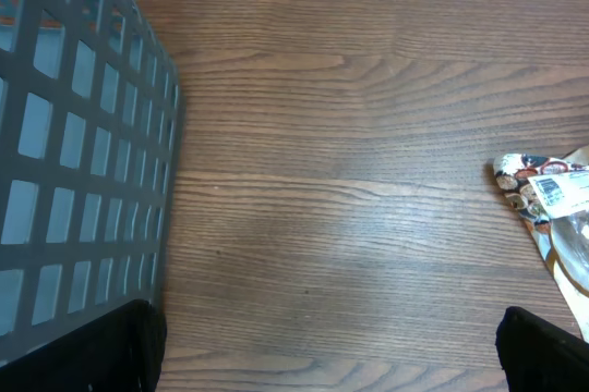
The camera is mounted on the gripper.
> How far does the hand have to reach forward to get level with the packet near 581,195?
220 mm
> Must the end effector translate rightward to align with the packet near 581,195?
Yes
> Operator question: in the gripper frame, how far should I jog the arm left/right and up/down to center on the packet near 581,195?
233 mm to the right, then 68 mm down
